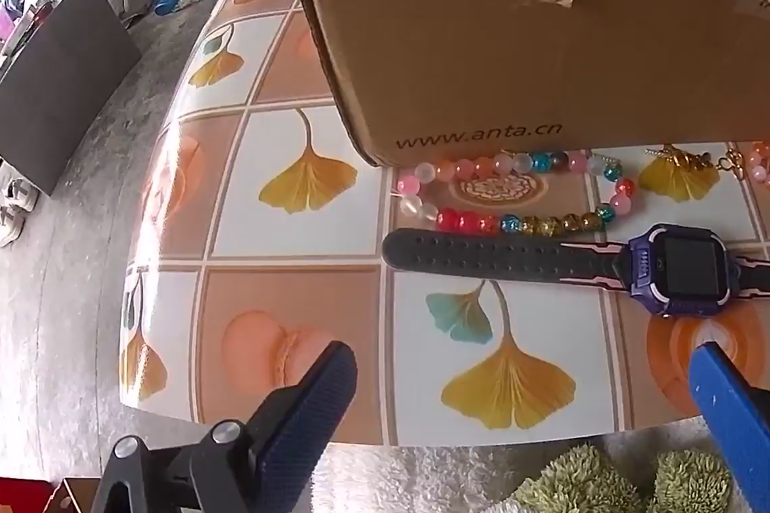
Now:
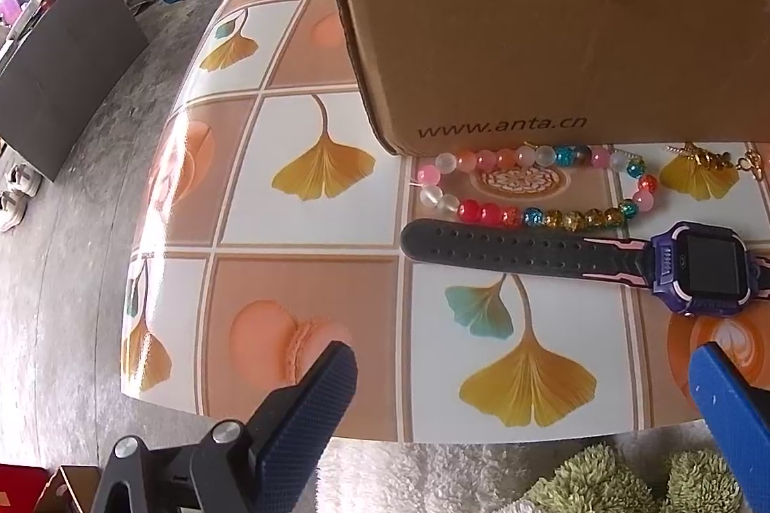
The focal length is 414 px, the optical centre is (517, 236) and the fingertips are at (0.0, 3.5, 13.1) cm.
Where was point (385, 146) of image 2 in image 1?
[366, 158]
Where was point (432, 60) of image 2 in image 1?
[403, 74]
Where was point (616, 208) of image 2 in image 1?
[593, 213]
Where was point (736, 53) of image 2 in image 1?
[708, 54]
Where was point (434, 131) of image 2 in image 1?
[412, 142]
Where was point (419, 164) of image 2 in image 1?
[399, 175]
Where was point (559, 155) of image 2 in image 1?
[536, 161]
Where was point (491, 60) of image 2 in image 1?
[461, 72]
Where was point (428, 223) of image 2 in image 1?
[408, 232]
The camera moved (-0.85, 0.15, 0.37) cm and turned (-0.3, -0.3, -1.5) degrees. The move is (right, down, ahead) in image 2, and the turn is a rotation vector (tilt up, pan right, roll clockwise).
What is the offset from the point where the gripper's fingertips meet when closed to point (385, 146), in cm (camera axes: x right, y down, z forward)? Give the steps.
Match in image 1: (366, 158)
Lens distortion: too large to triangulate
Estimated depth ≈ 17.8 cm
Right of the camera ≈ -6.0 cm
Down from the camera ≈ -4.1 cm
From the fingertips = (right, down, depth) - fingertips = (-6.0, -4.1, 17.8) - (0.0, 3.5, 13.1) = (-6.0, -7.6, 4.7) cm
Between the fingers? no
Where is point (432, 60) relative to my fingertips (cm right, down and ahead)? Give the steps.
Match in image 1: (403, 74)
Lens distortion: significant, but it mostly cancels in the depth
Corrected for the turn = (403, 74) rotated by (0.3, 0.3, 1.5) degrees = (409, 69)
Shift in x = 409 - 432 = -23 px
Pixels from centre = 409 - 517 = -108 px
Depth = (focal length · move right - pixels from centre · move ahead) / shift = (414 · (-0.85) - (-108) · 0.37) / (-23) = (-351.9 - (-39.96)) / (-23) = -311.94 / (-23) = 13.6 cm
Right of the camera ≈ -3.0 cm
Down from the camera ≈ -6.3 cm
From the fingertips = (right, down, depth) - fingertips = (-3.0, -6.3, 13.6) - (0.0, 3.5, 13.1) = (-3.0, -9.8, 0.5) cm
Between the fingers? no
